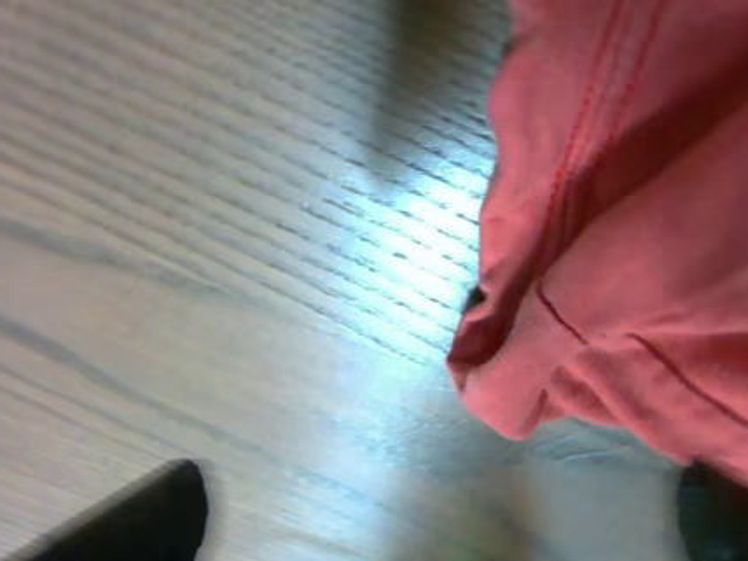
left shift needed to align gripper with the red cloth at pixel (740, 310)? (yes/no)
No.
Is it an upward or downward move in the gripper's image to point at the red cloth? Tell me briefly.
Up, in the camera frame.
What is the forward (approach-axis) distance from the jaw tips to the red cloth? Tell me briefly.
0.029 m in the pointing direction.
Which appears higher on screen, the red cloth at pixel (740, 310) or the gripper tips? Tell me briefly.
The red cloth at pixel (740, 310) is higher in the frame.
